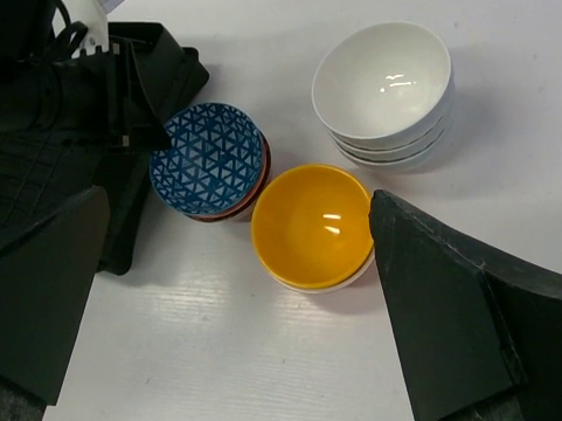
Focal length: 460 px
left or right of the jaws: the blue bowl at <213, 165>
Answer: left
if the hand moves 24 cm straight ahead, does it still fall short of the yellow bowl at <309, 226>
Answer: no
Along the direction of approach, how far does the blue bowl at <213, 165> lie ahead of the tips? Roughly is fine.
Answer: ~21 cm
